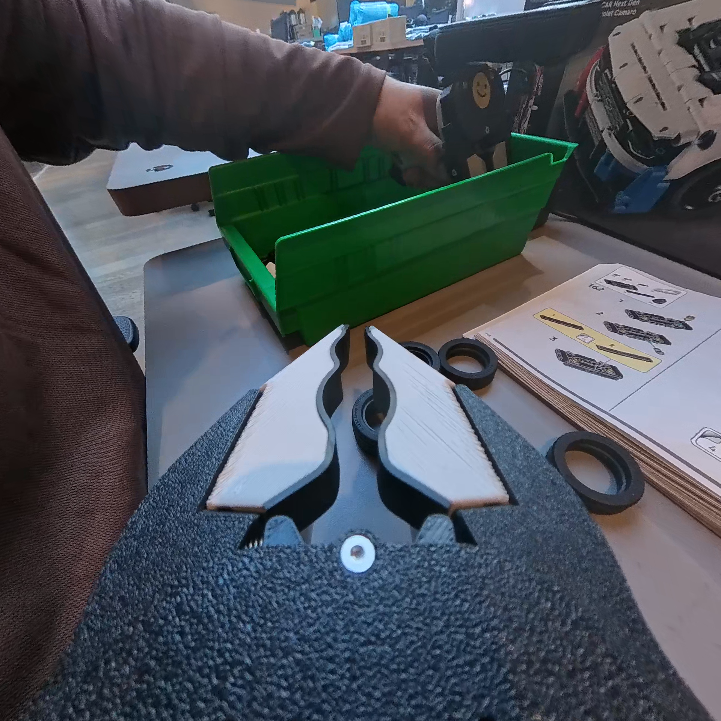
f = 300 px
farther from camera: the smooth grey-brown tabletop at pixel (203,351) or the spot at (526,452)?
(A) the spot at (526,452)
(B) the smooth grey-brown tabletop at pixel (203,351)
B
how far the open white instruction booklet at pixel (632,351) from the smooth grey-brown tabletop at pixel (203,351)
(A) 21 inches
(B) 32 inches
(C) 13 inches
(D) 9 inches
C
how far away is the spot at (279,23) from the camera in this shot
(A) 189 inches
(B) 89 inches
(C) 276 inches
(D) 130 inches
B
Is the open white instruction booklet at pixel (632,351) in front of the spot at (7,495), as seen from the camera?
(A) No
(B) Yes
A
